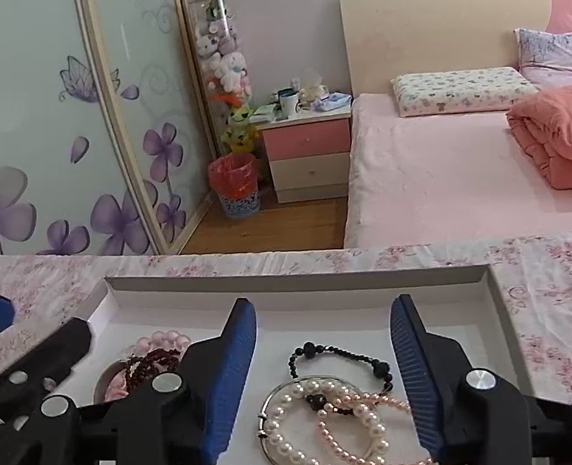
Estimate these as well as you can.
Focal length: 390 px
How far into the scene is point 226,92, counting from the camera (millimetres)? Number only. 1986
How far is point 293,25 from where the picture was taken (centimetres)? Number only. 191.9
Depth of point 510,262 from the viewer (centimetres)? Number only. 29.1
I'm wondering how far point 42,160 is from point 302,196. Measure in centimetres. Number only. 130.8
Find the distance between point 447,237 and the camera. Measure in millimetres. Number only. 848
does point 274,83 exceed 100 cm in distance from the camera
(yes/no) yes
